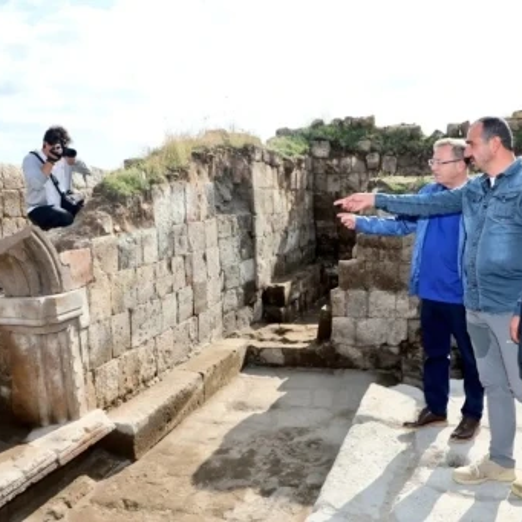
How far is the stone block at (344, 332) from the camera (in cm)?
675.4
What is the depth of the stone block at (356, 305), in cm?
669.1
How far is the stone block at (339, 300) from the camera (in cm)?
672.7
